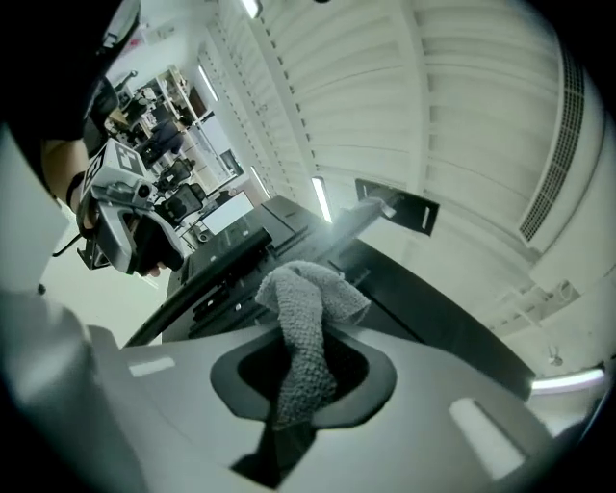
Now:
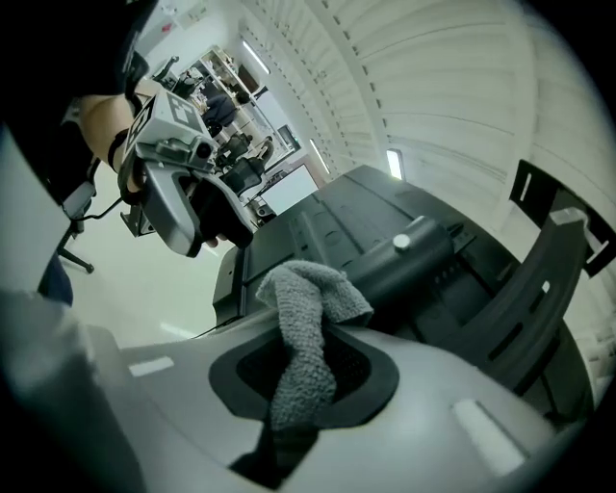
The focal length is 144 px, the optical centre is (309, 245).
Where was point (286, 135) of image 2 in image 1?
[229, 160]
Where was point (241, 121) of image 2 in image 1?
[185, 145]
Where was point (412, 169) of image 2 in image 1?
[335, 193]
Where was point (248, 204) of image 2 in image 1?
[189, 230]
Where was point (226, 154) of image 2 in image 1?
[169, 178]
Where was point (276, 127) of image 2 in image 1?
[219, 152]
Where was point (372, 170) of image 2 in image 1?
[280, 199]
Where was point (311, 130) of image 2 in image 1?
[252, 157]
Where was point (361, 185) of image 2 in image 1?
[268, 210]
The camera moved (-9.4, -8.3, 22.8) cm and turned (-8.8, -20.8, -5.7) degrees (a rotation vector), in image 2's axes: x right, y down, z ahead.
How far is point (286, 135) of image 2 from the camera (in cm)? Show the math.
Match in image 1: (229, 160)
Lens distortion: too large to triangulate
Estimated depth ≈ 380.8 cm
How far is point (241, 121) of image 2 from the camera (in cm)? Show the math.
Match in image 1: (185, 145)
Lens distortion: too large to triangulate
Estimated depth ≈ 324.6 cm
